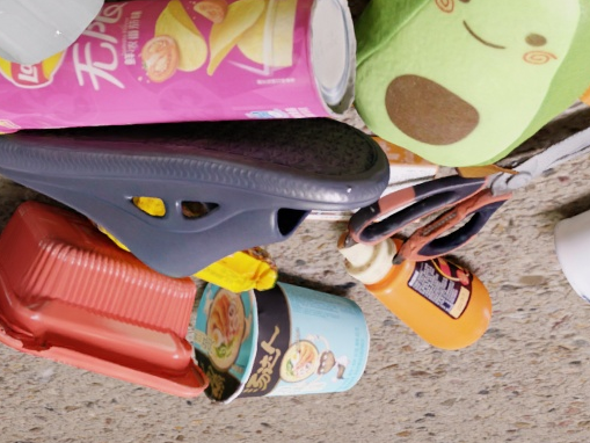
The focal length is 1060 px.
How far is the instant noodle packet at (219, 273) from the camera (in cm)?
75.6
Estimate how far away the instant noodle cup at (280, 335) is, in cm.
88.1
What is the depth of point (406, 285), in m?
0.806
